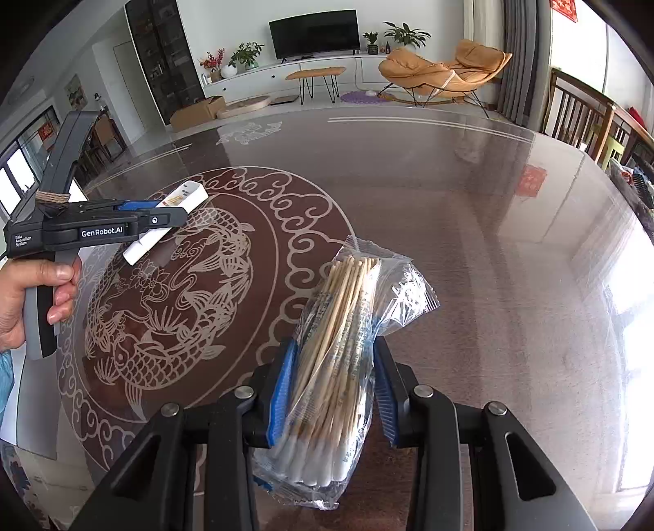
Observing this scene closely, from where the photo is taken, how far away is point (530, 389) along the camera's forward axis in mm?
95

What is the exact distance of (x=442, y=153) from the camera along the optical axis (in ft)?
0.74

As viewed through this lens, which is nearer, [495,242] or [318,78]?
[495,242]

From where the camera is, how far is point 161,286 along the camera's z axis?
167 mm

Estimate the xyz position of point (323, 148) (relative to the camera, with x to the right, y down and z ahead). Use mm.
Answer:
(-8, -143, 250)

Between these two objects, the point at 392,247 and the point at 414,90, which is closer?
the point at 392,247

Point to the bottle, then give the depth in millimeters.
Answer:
[187,197], 204 millimeters

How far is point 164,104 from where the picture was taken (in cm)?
221.4

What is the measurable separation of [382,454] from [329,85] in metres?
2.64

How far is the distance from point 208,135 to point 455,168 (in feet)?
1.31

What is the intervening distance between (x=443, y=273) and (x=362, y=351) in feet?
0.26

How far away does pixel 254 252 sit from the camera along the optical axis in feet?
0.57

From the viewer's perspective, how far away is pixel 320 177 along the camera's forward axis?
0.22m

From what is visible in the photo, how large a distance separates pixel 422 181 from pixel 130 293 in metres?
0.28

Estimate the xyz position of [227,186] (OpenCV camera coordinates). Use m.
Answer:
(-0.106, -0.096, 0.232)

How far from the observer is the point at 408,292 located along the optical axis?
0.13 m

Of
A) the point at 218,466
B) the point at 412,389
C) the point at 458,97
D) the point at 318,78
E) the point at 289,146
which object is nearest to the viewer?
the point at 218,466

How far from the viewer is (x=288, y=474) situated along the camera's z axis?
0.08 m
